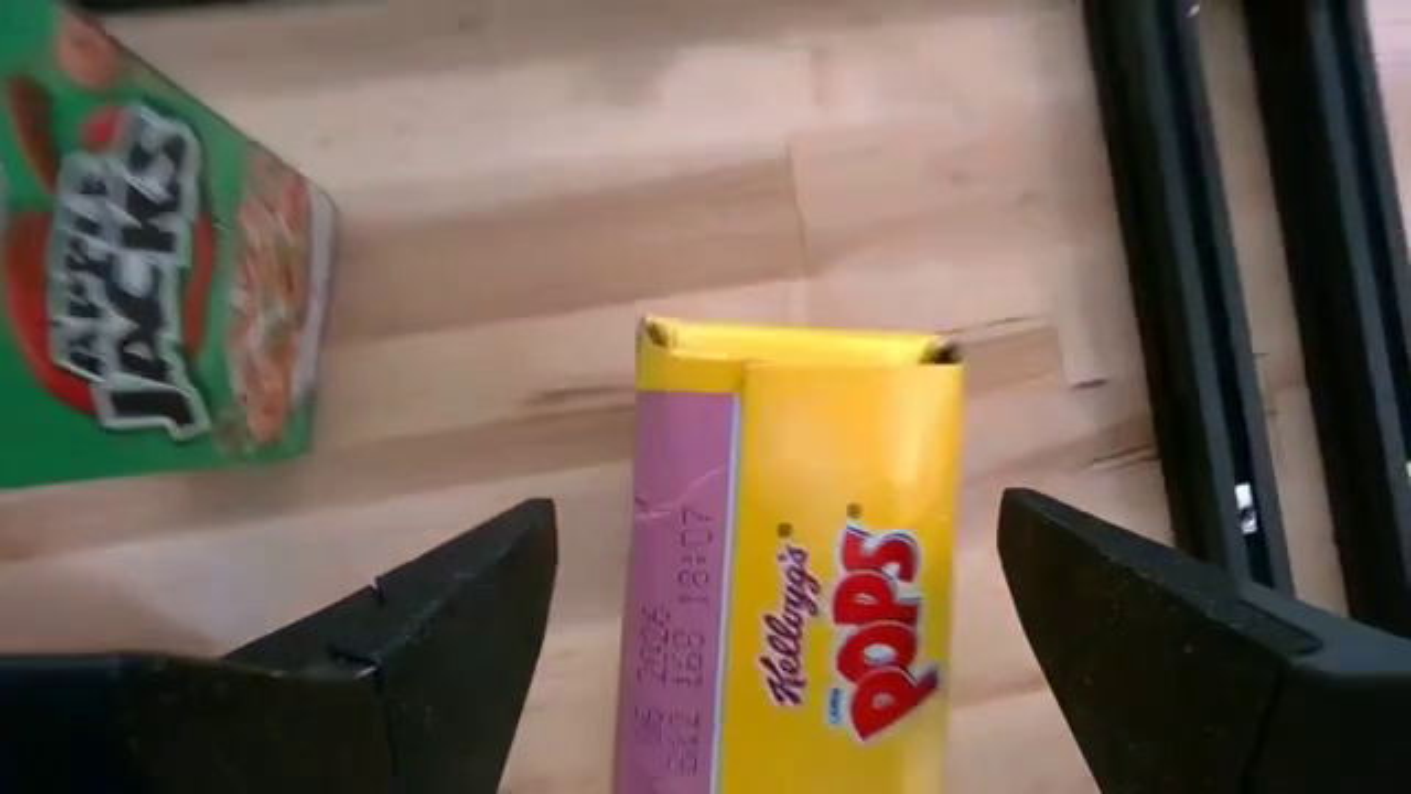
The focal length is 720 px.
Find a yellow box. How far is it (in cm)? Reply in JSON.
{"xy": [799, 550], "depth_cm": 8.1}
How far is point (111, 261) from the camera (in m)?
0.120
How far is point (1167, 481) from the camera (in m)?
0.224
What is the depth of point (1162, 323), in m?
0.218
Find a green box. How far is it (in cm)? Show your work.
Position in the image: (144, 279)
Endpoints: (168, 80), (168, 470)
Apparent span = 470 - 80 = 390 px
Real span ≈ 7.4 cm
Depth = focal length × real span / apparent span = 720 × 7.4 / 390 = 13.7 cm
